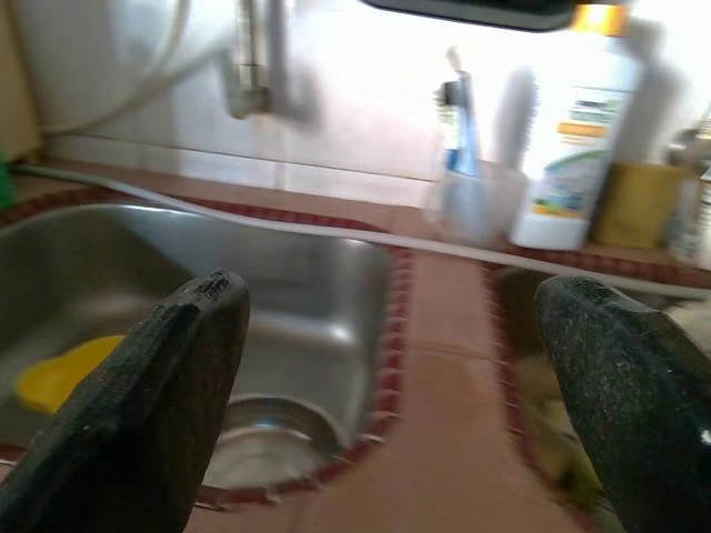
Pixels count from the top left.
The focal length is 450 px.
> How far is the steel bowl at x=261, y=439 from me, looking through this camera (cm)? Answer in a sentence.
The distance between the lens and the steel bowl at x=261, y=439 is 40.5cm.
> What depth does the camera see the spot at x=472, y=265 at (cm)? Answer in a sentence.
The estimated depth of the spot at x=472, y=265 from the camera is 42.4cm.
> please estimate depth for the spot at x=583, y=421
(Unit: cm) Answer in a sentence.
The distance between the camera and the spot at x=583, y=421 comes out to 8.3cm.
